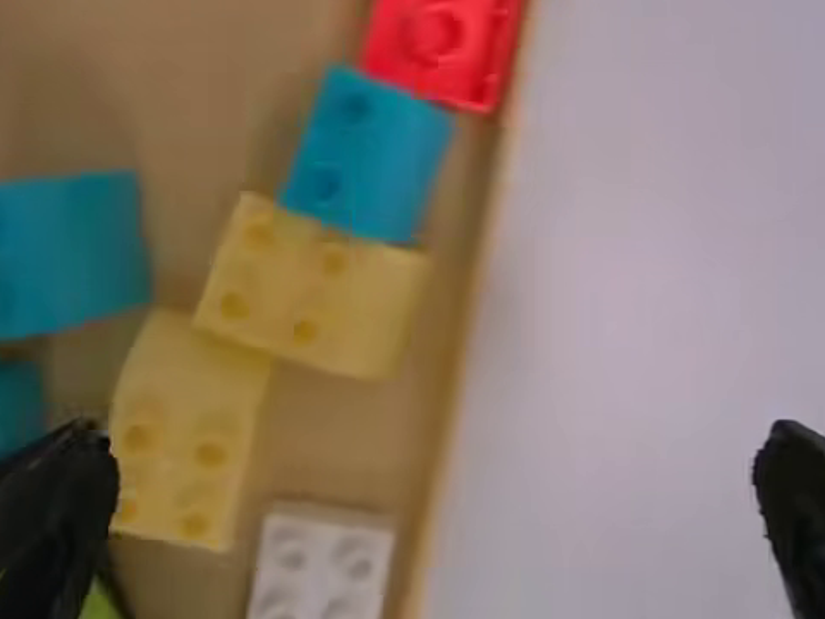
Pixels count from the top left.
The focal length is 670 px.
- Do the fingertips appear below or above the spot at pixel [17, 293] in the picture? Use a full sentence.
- In the picture, the fingertips are below the spot at pixel [17, 293].
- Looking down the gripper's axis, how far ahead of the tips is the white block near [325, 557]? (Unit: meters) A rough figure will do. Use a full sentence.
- The gripper's remaining advance to be level with the white block near [325, 557] is 0.04 m.
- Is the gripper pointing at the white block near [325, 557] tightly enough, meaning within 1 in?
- no
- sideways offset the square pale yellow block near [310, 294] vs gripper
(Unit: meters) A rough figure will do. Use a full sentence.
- The TCP must translate sideways to align with the square pale yellow block near [310, 294], by 0.03 m left.
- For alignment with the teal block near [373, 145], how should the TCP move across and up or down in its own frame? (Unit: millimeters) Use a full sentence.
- The alignment correction needed for the teal block near [373, 145] in the gripper's frame is 12 mm left and 23 mm up.
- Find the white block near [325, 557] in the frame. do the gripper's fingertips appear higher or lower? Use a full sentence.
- The gripper's fingertips are higher in the frame.
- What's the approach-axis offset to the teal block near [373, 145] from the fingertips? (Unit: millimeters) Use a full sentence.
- Depth-wise, along the approach, the teal block near [373, 145] lies in front of the fingers by 66 mm.
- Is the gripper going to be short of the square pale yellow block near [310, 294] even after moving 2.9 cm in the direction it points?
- yes
